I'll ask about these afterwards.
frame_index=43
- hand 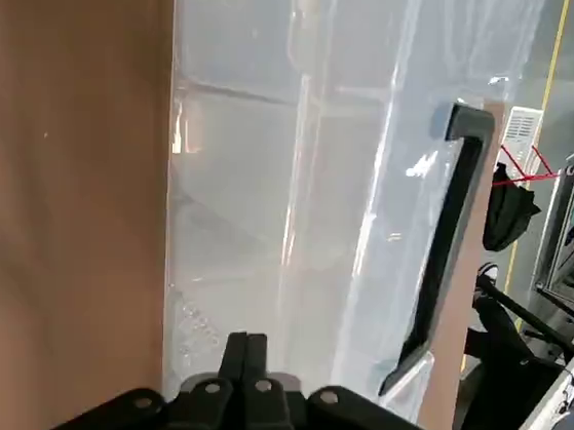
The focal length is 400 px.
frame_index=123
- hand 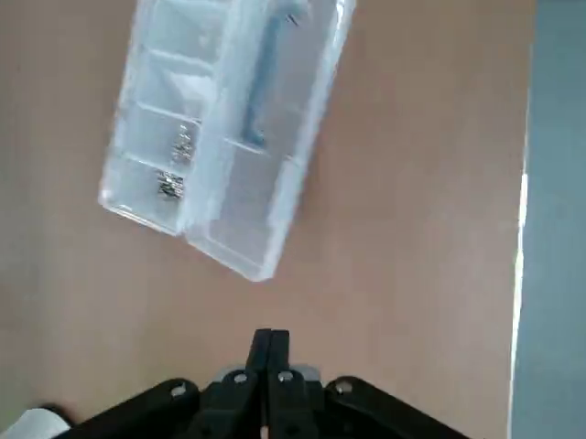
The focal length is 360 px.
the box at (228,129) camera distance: 35.0 cm
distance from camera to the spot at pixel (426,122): 36.8 cm
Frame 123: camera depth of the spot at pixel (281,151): 35.0 cm
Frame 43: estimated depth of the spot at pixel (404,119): 30.8 cm
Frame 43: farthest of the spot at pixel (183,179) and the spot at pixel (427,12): the spot at pixel (427,12)
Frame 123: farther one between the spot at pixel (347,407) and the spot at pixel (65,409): the spot at pixel (65,409)
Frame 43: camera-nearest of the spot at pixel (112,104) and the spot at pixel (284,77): the spot at pixel (112,104)
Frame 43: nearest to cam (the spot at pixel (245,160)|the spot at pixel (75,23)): the spot at pixel (75,23)
